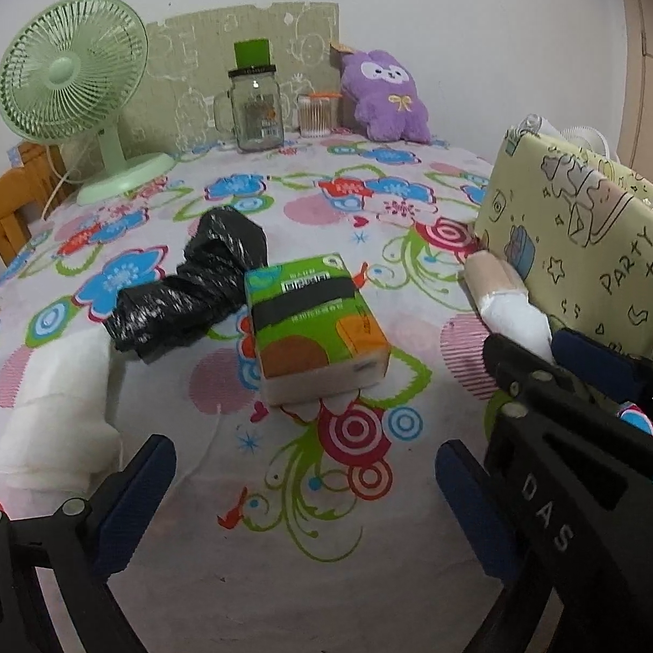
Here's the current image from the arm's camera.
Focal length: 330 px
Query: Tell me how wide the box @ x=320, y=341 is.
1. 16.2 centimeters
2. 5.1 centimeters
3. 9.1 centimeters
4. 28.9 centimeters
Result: 2. 5.1 centimeters
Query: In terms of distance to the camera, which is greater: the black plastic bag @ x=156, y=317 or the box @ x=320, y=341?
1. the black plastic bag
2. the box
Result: 1. the black plastic bag
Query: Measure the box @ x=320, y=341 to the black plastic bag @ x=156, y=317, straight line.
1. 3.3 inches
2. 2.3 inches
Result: 1. 3.3 inches
